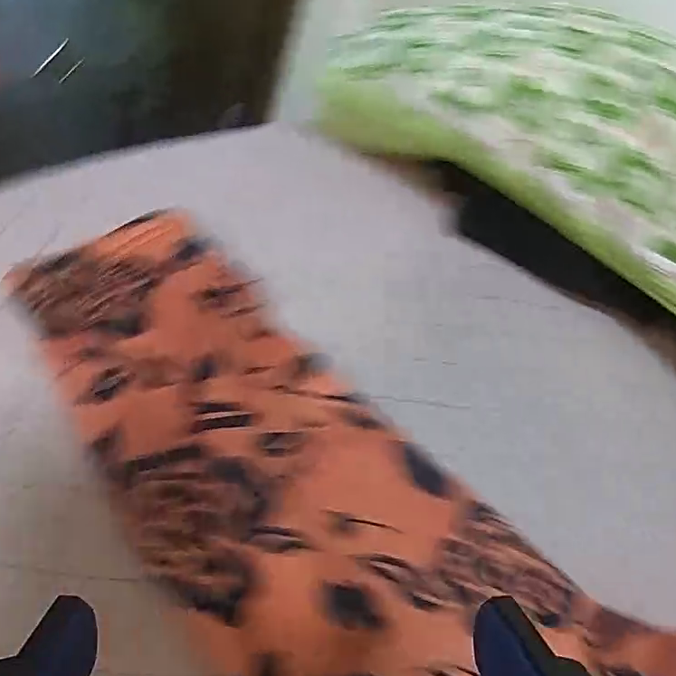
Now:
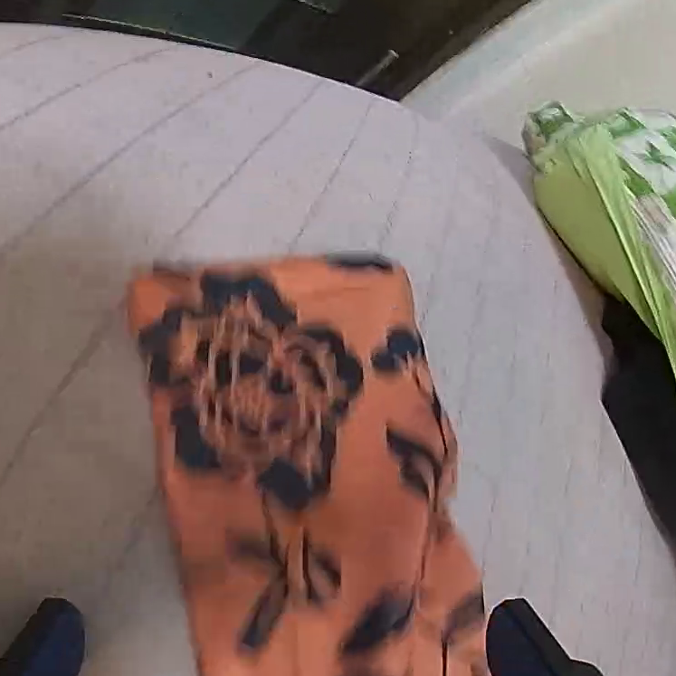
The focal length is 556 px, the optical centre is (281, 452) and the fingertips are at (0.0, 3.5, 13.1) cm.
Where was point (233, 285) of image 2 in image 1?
[65, 260]
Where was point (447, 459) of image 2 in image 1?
[249, 289]
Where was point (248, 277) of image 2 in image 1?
[77, 253]
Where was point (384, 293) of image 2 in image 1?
[171, 224]
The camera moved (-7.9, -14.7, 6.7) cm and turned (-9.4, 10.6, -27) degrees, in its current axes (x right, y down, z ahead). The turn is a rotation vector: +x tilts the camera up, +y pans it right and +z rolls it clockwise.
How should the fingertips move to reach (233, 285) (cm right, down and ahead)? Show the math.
In image 1: (65, 260)
Lens distortion: too large to triangulate
Estimated depth ≈ 16.0 cm
Right of the camera ≈ -1.4 cm
Down from the camera ≈ -5.0 cm
From the fingertips = (right, down, depth) − fingertips = (-1.4, -5.0, 16.0) − (0.0, 3.5, 13.1) = (-1.4, -8.5, 2.9) cm
Would closing now pinch that exact spot? no
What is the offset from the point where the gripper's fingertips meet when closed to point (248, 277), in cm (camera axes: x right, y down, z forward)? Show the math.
In image 1: (77, 253)
Lens distortion: too large to triangulate
Estimated depth ≈ 16.3 cm
Right of the camera ≈ -1.0 cm
Down from the camera ≈ -5.3 cm
From the fingertips = (right, down, depth) − fingertips = (-1.0, -5.3, 16.3) − (0.0, 3.5, 13.1) = (-1.0, -8.8, 3.2) cm
Would closing now pinch that exact spot? no
